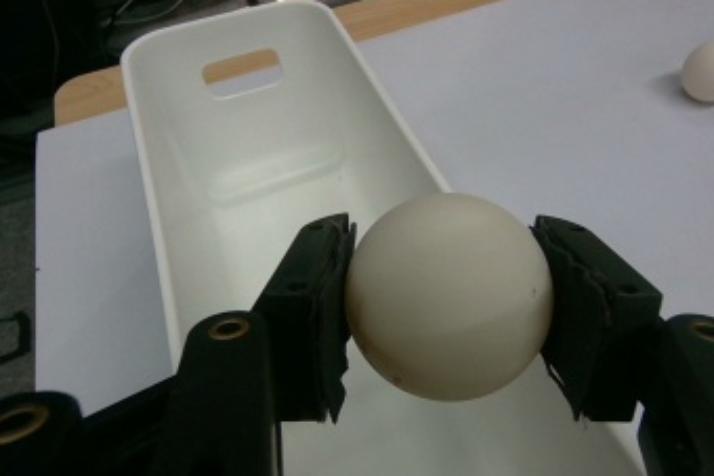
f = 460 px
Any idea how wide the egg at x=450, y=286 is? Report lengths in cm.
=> 3.9cm wide.
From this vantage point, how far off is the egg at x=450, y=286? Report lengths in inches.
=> Depth: 3.1in.
